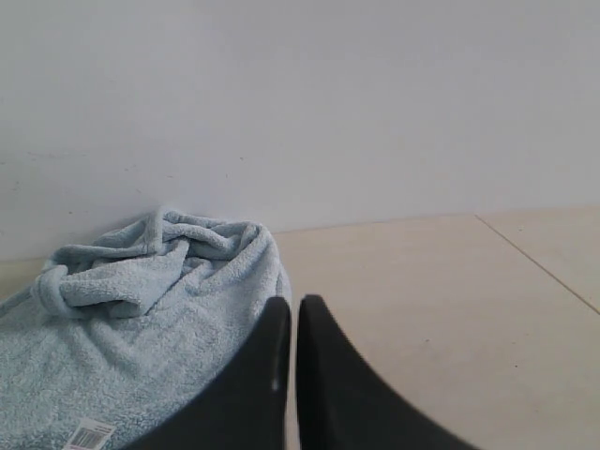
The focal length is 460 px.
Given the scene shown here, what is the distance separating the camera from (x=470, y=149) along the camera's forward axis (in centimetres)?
68.1

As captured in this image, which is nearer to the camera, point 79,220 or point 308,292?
point 308,292

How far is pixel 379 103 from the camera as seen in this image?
633mm

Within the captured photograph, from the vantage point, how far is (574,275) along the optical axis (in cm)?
54.9

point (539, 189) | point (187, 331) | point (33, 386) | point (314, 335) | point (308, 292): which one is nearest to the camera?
point (314, 335)

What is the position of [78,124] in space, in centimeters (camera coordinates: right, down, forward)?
(-28.4, -10.5, 60.0)

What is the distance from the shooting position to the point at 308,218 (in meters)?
0.70

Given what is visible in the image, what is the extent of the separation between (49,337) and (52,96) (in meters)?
0.29

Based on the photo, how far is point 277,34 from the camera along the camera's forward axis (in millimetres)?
577

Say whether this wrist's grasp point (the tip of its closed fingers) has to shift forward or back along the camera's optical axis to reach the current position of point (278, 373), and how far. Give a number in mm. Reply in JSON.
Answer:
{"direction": "back", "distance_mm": 40}

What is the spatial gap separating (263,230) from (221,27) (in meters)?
0.26

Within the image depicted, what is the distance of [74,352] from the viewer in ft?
1.51

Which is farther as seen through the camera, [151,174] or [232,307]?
[151,174]

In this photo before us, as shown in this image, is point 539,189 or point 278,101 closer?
point 278,101

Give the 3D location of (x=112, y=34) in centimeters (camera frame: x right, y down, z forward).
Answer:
(-22.3, -20.5, 56.0)

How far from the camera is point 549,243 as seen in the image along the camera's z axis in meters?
0.63

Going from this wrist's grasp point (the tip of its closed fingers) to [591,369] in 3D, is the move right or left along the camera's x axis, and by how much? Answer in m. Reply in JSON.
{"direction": "right", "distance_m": 0.256}

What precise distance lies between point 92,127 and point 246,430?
61.5 cm

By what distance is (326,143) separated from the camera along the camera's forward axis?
651mm

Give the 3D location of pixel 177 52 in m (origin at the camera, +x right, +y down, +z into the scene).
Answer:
(-0.150, -0.188, 0.575)

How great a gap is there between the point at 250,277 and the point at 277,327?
48.2 cm

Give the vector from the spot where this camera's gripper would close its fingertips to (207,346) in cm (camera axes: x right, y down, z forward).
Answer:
(-8.9, 10.7, 33.6)

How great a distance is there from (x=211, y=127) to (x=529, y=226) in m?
0.48

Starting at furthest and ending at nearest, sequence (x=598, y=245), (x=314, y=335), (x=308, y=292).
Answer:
(x=598, y=245)
(x=308, y=292)
(x=314, y=335)

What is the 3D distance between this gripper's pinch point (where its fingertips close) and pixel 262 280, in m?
0.44

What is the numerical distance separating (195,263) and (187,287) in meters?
0.06

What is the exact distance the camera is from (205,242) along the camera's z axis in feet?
2.00
